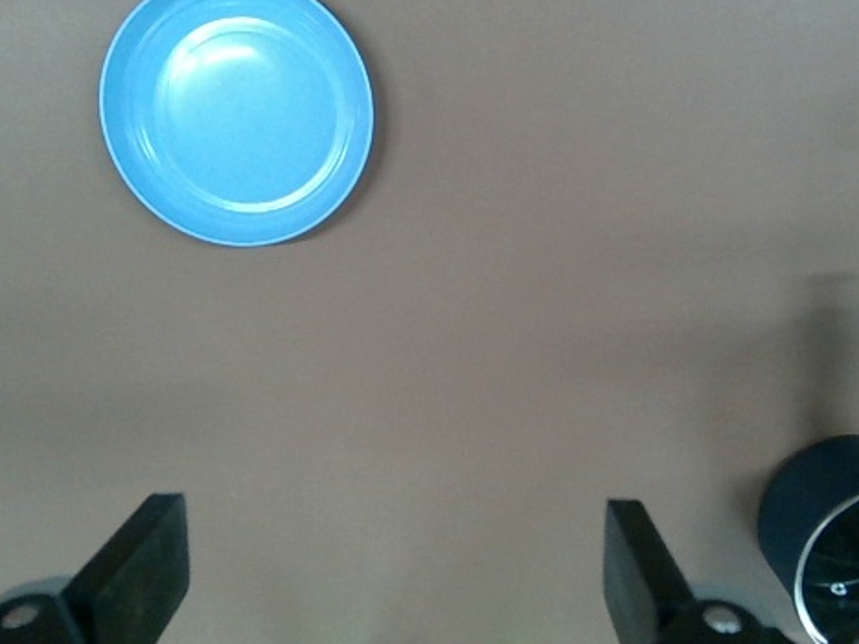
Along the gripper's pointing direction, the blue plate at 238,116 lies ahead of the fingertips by 16 inches.
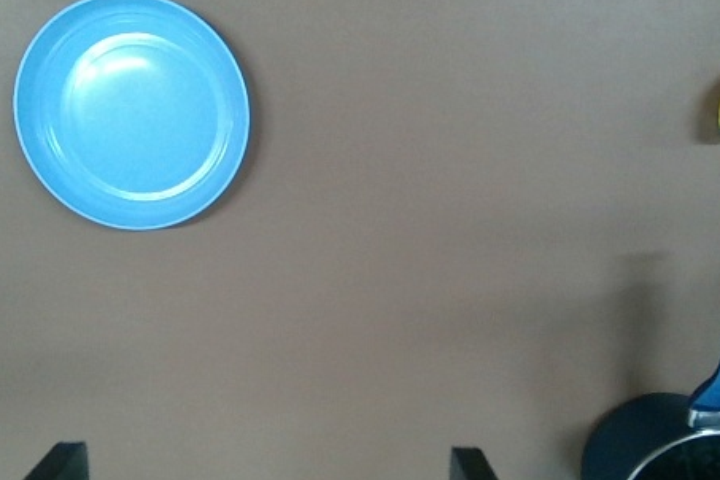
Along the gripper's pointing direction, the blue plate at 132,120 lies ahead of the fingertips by 16 inches.
